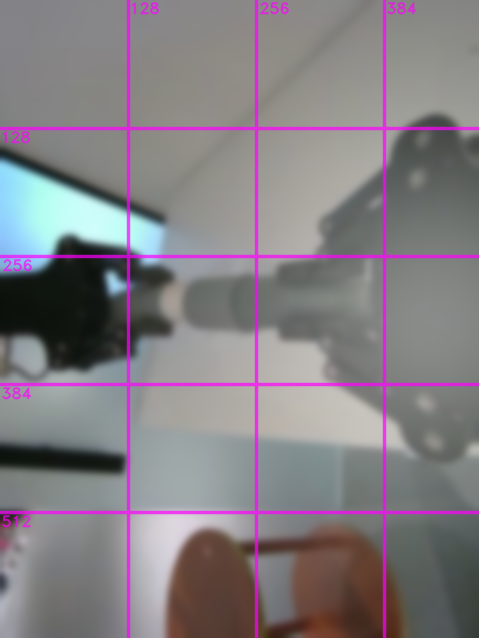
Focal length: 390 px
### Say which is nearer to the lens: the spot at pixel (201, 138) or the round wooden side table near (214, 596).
the spot at pixel (201, 138)

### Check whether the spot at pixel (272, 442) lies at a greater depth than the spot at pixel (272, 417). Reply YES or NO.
YES

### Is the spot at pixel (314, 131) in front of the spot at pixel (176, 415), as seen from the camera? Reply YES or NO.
YES

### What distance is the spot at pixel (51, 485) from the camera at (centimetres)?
about 71.2 cm

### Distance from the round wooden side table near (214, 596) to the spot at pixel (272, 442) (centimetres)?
about 37.3 cm

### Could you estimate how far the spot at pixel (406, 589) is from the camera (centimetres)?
about 96.4 cm

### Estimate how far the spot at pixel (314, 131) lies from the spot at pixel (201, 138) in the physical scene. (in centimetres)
about 27.1 cm

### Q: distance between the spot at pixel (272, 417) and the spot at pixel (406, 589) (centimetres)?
about 90.2 cm

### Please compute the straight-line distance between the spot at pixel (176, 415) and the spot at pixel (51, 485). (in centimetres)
about 34.3 cm

